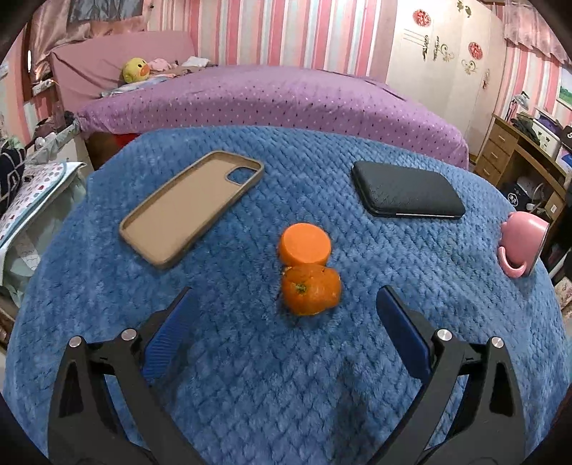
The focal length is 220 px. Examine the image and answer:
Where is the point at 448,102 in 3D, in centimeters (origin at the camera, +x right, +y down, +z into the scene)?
(175.0, -134.5, 159.3)

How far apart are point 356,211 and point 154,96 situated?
1024 mm

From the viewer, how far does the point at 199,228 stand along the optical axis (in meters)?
0.162

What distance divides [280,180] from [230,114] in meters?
0.689

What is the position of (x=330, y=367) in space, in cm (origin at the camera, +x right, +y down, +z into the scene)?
(2.7, 8.3, 11.0)

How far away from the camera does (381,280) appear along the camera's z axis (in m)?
0.155

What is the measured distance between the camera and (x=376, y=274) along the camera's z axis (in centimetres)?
16.0

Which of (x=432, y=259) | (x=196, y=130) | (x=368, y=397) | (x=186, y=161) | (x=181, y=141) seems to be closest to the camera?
(x=368, y=397)

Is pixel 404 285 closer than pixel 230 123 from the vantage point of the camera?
Yes

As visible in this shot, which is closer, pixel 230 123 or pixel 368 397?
pixel 368 397

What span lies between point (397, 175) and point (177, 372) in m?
0.279

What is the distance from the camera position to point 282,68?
149.2 centimetres

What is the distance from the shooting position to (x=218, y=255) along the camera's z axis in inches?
6.21

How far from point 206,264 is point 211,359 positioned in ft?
0.224

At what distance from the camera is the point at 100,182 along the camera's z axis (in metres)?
0.196

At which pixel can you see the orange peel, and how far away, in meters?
(310,290), 0.127 meters

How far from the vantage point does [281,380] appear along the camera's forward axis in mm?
104

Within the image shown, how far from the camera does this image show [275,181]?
0.724ft
